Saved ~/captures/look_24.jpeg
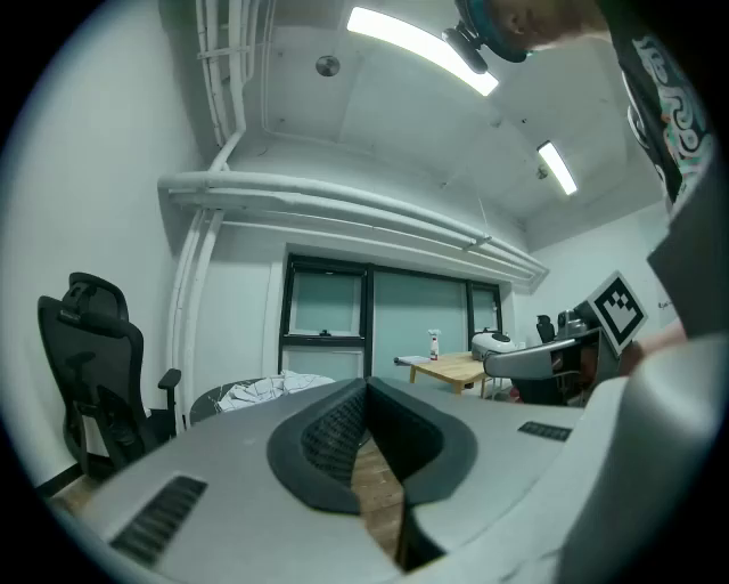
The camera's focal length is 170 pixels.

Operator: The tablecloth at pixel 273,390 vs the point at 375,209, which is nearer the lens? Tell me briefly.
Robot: The tablecloth at pixel 273,390 is closer.
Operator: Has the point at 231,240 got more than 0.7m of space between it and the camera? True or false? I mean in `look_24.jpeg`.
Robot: true
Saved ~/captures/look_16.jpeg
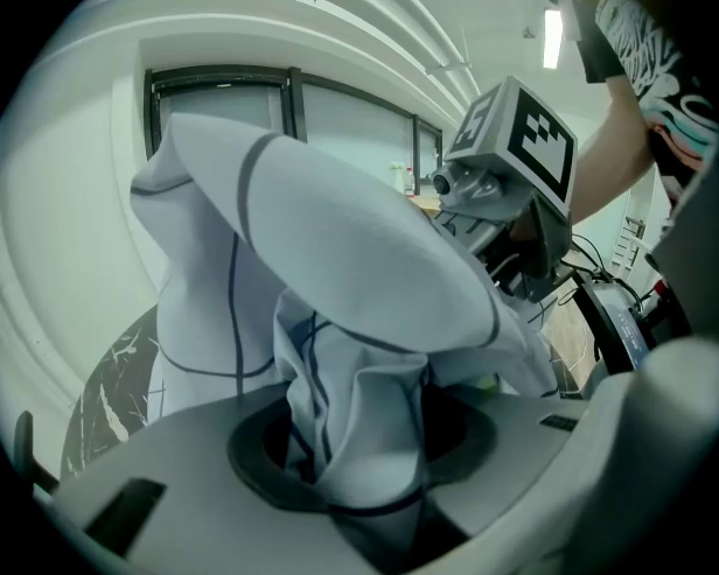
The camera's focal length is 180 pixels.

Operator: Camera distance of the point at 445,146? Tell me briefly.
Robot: The point at 445,146 sits about 2.2m away.
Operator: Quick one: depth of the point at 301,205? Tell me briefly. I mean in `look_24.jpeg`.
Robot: About 1.2m from the camera.
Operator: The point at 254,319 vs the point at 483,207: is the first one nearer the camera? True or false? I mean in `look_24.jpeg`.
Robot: true
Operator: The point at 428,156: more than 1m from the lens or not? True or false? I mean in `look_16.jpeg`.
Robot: true
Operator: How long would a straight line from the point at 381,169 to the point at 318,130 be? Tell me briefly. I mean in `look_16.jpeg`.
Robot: I'd say 0.8m.
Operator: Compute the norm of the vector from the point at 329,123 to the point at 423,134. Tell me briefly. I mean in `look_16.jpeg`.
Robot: I get 1.7m.
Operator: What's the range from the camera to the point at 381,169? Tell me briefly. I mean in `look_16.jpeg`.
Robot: Somewhere near 1.6m.
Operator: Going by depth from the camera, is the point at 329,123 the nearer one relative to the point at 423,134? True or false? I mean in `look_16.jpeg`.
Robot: true
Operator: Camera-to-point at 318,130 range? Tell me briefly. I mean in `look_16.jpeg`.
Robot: Around 1.0m.
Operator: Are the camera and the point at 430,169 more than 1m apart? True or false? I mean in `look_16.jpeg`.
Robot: true
